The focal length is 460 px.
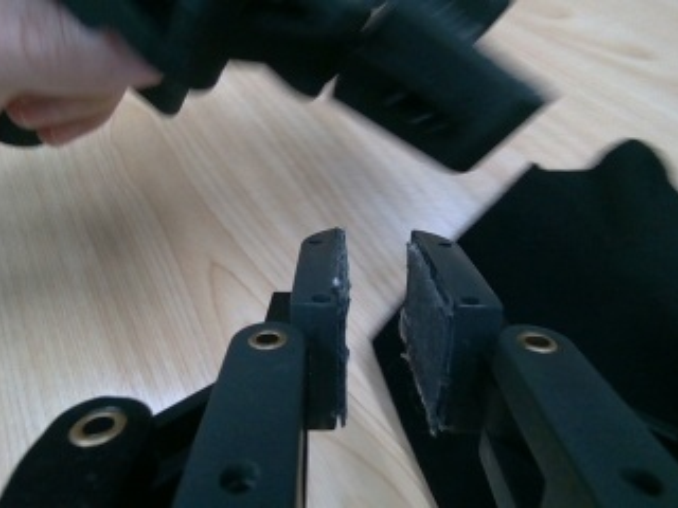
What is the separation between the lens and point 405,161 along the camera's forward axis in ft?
0.648

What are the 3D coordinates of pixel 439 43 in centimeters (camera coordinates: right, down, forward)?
(1.9, -3.9, 8.6)

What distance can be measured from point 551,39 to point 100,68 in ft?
0.717

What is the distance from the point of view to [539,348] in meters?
0.070

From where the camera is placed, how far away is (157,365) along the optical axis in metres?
0.157

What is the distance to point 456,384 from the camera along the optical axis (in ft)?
0.250

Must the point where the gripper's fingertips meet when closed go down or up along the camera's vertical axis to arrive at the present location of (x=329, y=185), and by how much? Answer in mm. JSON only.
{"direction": "up", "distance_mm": 36}

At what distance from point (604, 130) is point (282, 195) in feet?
0.460

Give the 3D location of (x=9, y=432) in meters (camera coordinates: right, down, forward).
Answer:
(-0.107, 0.058, 0.149)

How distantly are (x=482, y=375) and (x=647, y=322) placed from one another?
10.3 centimetres

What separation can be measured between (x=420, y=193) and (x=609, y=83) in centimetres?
10.9

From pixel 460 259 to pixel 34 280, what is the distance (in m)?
0.174

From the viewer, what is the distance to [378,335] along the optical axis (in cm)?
15.5

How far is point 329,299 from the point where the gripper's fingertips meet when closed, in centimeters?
3.9

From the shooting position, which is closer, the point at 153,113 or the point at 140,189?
the point at 140,189

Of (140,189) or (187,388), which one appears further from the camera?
(140,189)

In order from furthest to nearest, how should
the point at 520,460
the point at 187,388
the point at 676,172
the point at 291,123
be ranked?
the point at 291,123 → the point at 676,172 → the point at 187,388 → the point at 520,460

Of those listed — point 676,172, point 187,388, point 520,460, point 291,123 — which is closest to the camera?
point 520,460

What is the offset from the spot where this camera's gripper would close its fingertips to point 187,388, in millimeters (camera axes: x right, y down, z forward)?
(-59, 38, 39)

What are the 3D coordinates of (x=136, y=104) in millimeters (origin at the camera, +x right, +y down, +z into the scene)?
(-106, -78, 240)

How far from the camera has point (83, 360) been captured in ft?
0.527

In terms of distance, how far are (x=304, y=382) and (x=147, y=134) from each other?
0.202m

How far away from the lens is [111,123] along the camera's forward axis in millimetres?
234

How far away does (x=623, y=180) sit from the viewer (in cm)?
17.7

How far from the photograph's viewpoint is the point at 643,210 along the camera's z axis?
16.9 cm

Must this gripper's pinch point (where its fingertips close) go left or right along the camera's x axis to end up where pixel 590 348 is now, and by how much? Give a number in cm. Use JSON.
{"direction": "right", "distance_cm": 7.0}

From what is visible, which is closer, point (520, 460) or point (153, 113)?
point (520, 460)
